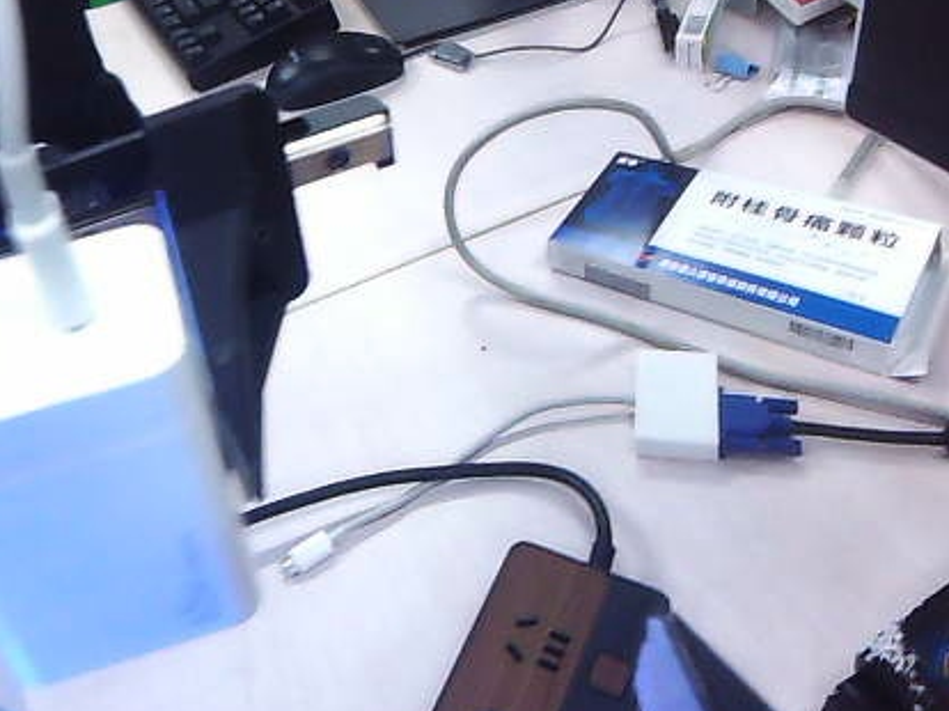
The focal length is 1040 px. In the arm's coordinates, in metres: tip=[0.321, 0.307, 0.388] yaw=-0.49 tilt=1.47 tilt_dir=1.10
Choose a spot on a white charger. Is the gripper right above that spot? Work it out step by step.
White charger: pixel (63, 443)
Going straight down, the gripper lands: below the image
Gap right in the image: about -0.034 m
Gap up in the image: about 0.042 m
Image right, in the arm's axes = (cos(yaw), sin(yaw)) = (cos(-0.49), sin(-0.49)) = (0.882, -0.471)
Image up, in the arm's axes = (-sin(yaw), cos(yaw)) = (0.471, 0.882)
Move = gap right * image right + gap up * image up = -0.034 * (0.882, -0.471) + 0.042 * (0.471, 0.882) = (-0.010, 0.053) m
Target = tip + move = (0.321, 0.307) + (-0.010, 0.053) = (0.311, 0.360) m
Length of the move = sqrt((-0.010)^2 + 0.053^2) = 0.054 m
Lined up (within 0.02 m)? 0.054 >= 0.02, so no
